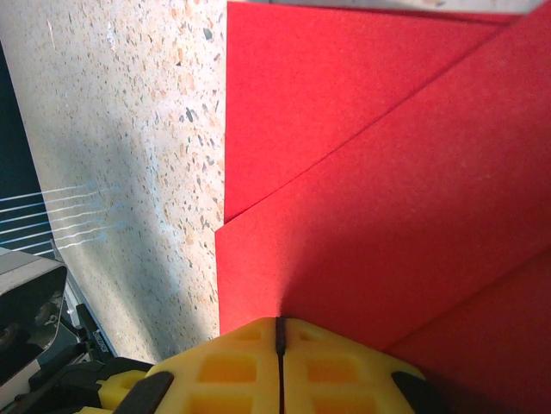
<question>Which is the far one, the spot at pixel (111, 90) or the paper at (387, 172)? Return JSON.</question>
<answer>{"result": "spot at pixel (111, 90)"}</answer>
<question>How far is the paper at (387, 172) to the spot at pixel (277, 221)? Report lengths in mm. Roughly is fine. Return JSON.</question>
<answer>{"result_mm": 34}</answer>
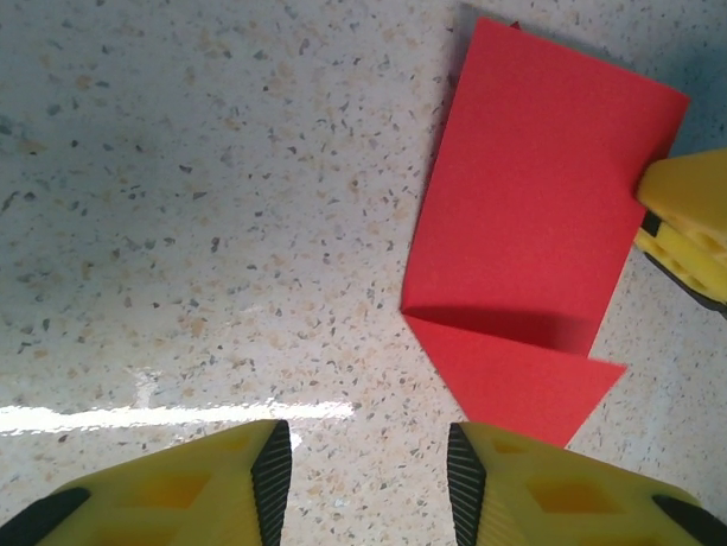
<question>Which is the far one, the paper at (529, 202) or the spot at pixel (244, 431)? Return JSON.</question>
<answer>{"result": "paper at (529, 202)"}</answer>
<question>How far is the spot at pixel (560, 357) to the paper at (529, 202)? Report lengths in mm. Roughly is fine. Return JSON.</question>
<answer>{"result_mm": 66}</answer>
